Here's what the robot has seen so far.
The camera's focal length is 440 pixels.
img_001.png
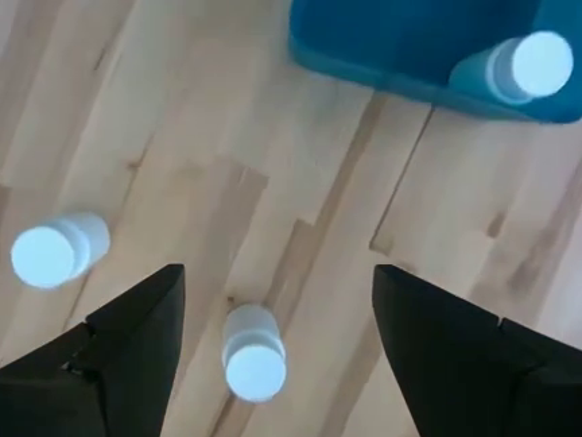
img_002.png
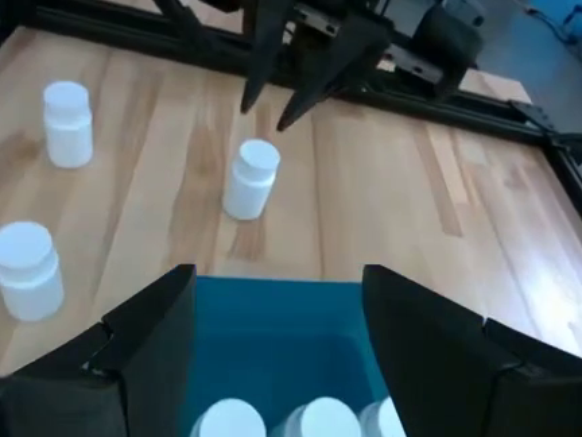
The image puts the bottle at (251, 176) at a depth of 375 millimetres.
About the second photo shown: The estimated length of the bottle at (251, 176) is 76 millimetres.
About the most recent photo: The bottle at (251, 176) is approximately 39 millimetres in width.
